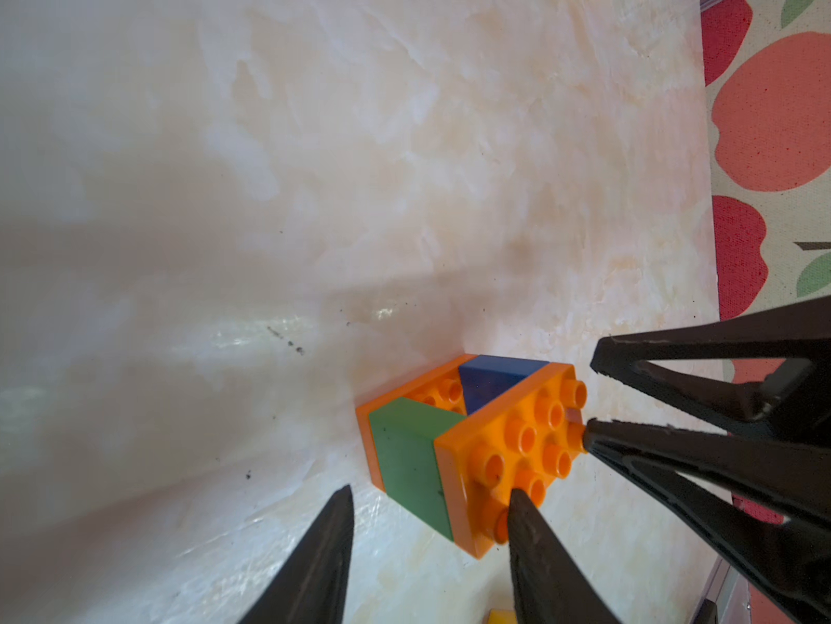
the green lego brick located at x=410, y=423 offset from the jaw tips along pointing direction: 23 millimetres.
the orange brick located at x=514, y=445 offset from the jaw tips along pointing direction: 12 millimetres.
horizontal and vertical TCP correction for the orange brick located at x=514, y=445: Right: 25 millimetres, then up: 7 millimetres.
